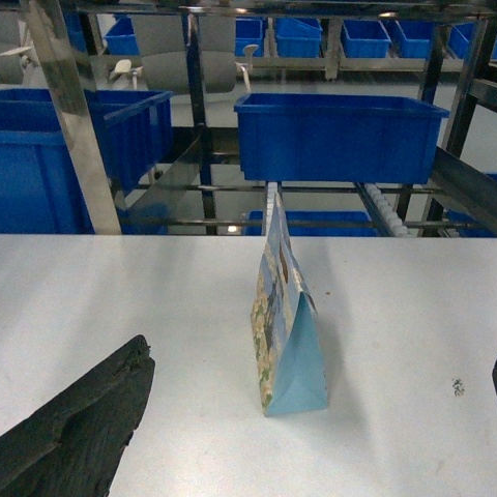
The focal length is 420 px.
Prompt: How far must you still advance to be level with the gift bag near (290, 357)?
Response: 15.5 centimeters.

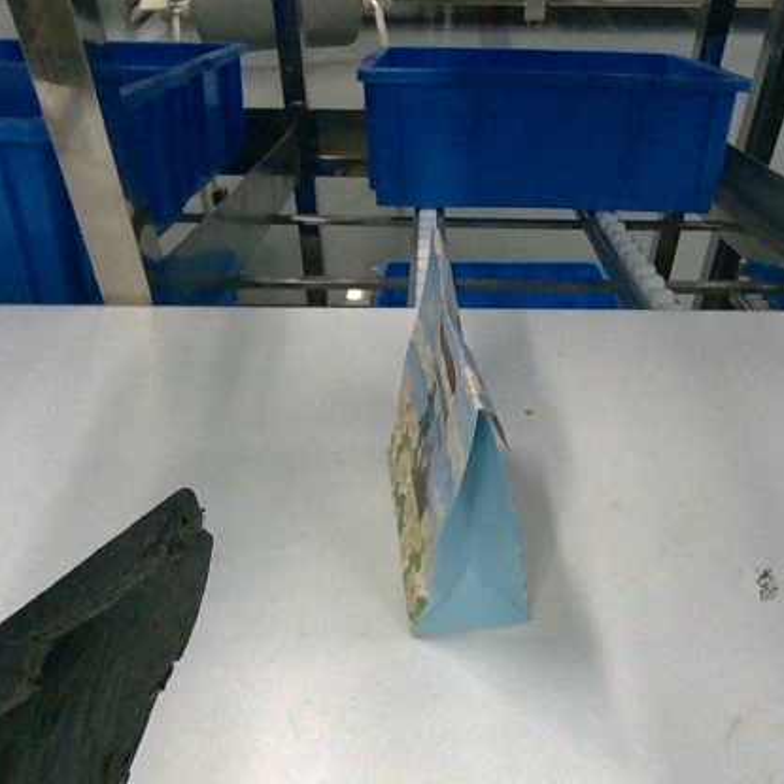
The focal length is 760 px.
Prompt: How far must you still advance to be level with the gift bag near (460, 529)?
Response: 15.3 centimeters.

